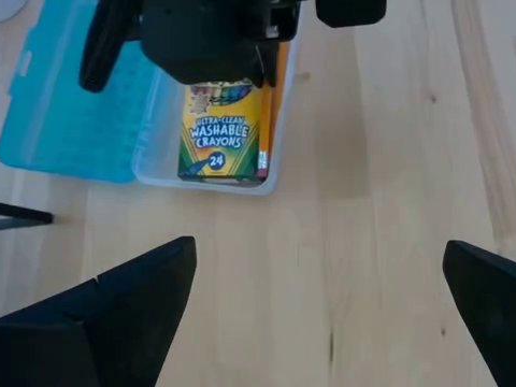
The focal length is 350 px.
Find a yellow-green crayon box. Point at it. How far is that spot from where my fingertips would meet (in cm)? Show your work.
Where the fingertips would meet: at (321, 258), depth ~ 11.0 cm
Yellow-green crayon box: at (223, 103), depth ~ 29.9 cm
Ahead = object depth - fingertip depth = 29.9 - 11.0 = 18.9 cm
Right of the fingertips ~ -6.7 cm
Down from the fingertips ~ -10.0 cm
Total distance = sqrt(ahead**2 + right**2 + down**2) = sqrt(18.9**2 + (-6.7)**2 + (-10.0)**2) = 22.4 cm
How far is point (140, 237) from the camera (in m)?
0.329
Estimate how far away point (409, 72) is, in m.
0.321
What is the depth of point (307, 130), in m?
0.324
